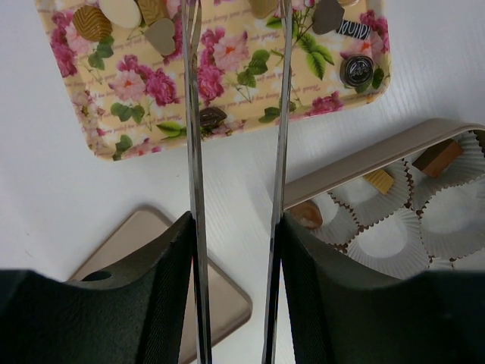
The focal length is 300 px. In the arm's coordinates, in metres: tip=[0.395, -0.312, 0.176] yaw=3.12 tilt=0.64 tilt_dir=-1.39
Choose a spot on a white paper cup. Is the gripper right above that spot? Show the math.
White paper cup: pixel (453, 214)
Spot straight below the gripper: (260, 162)
Offset right in the picture ≈ 0.189 m
Offset up in the picture ≈ -0.044 m
Picture right, in the arm's axes = (cos(yaw), sin(yaw)) = (cos(3.12), sin(3.12)) = (-1.000, 0.022)
Picture up, in the arm's axes = (-sin(yaw), cos(yaw)) = (-0.022, -1.000)
Move = offset right * picture right + offset up * picture up = 0.189 * (-1.000, 0.022) + (-0.044) * (-0.022, -1.000) = (-0.188, 0.048) m
Goal = tip + move = (0.395, -0.312) + (-0.188, 0.048) = (0.207, -0.264) m
Length of the move = sqrt((-0.188)^2 + 0.048^2) = 0.194 m
Lined up (within 0.02 m)? 0.194 >= 0.02, so no
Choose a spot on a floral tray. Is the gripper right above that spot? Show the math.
Floral tray: pixel (125, 90)
Spot straight below the gripper: (260, 162)
Offset right in the picture ≈ -0.136 m
Offset up in the picture ≈ 0.070 m
Picture right, in the arm's axes = (cos(yaw), sin(yaw)) = (cos(3.12), sin(3.12)) = (-1.000, 0.022)
Picture up, in the arm's axes = (-sin(yaw), cos(yaw)) = (-0.022, -1.000)
Move = offset right * picture right + offset up * picture up = -0.136 * (-1.000, 0.022) + 0.070 * (-0.022, -1.000) = (0.134, -0.073) m
Goal = tip + move = (0.395, -0.312) + (0.134, -0.073) = (0.529, -0.385) m
Length of the move = sqrt(0.134^2 + (-0.073)^2) = 0.153 m
Lined up (within 0.02 m)? 0.153 >= 0.02, so no
